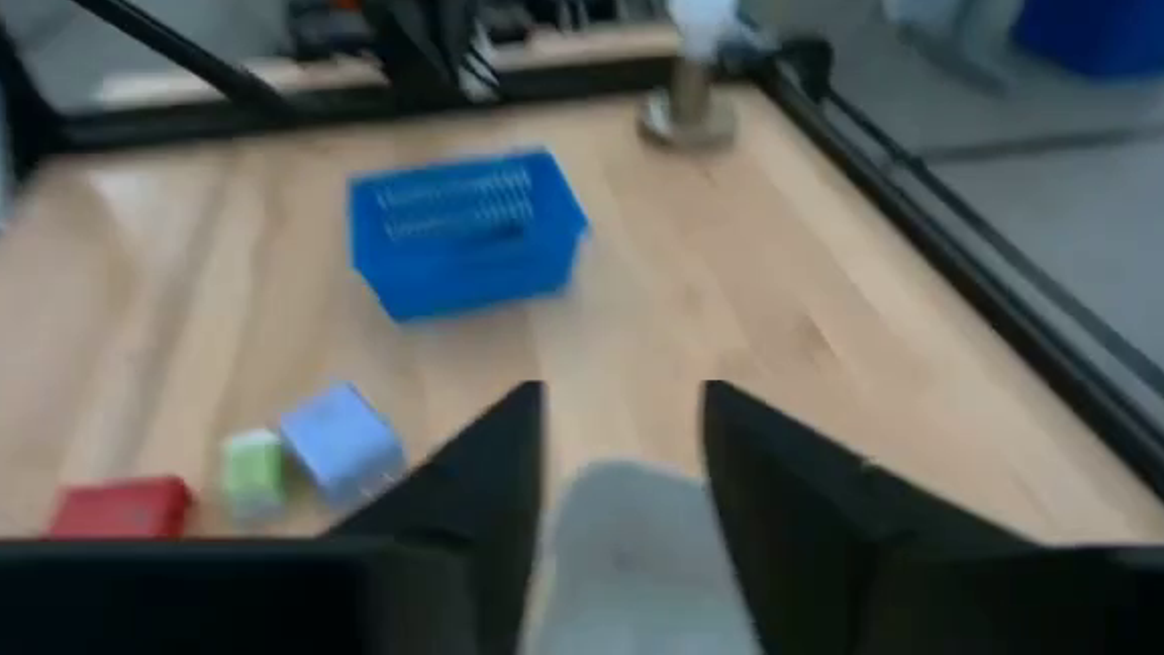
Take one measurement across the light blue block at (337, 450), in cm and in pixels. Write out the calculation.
True size ≈ 4.4 cm
Edges: (308, 471), (382, 418)
Size in pixels = √((382 - 308)² + (471 - 418)²) = 91 px
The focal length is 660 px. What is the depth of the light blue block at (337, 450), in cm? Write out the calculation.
Depth = focal length · true size / size in pixels = 660 · 4.4 / 91 = 31.9 cm
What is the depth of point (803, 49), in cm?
69.9
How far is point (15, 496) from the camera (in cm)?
35.2
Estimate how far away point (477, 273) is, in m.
0.427
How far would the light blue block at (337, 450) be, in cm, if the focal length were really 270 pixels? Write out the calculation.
Depth = focal length · true size / size in pixels = 270 · 4.4 / 91 = 13.1 cm
